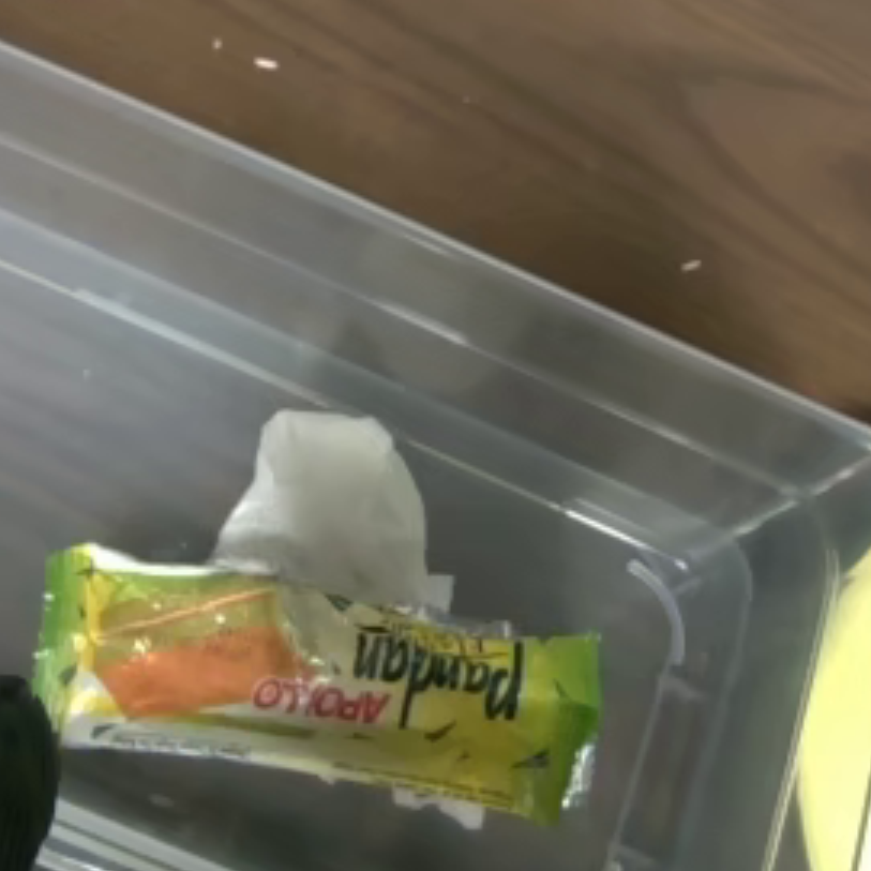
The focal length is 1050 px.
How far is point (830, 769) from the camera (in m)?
0.221
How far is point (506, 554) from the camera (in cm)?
30.2
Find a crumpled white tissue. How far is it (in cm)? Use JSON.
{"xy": [335, 502], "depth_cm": 26.7}
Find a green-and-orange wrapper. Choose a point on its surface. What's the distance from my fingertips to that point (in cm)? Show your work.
Where the fingertips would meet: pixel (506, 728), depth ≈ 9.5 cm
Green-and-orange wrapper: pixel (323, 679), depth ≈ 24.2 cm
Ahead = object depth - fingertip depth = 24.2 - 9.5 = 14.7 cm
Right of the fingertips ≈ -4.4 cm
Down from the fingertips ≈ 4.1 cm
Distance = √(ahead² + right² + down²) = √(14.7² + (-4.4)² + 4.1²) = 15.9 cm
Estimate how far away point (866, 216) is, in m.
0.389
